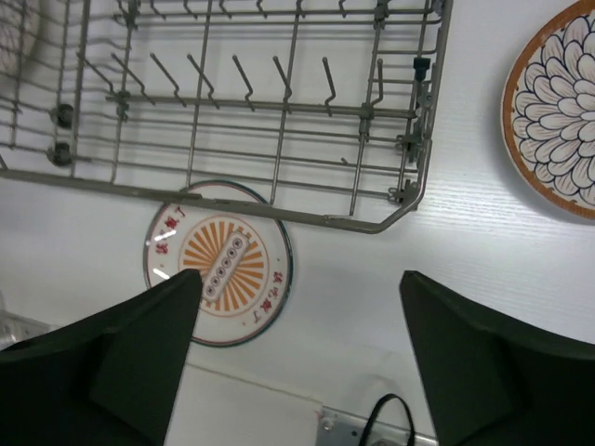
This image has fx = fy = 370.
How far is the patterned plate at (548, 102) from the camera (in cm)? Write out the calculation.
True size ~ 15.7 cm
Opposite edges: (548, 22), (548, 199)
Apparent size = 199 - 22 = 177 px
Depth = focal length * true size / apparent size = 370 * 15.7 / 177 = 32.8 cm
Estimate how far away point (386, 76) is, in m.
0.38
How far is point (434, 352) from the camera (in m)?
0.11
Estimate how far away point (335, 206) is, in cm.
41.0
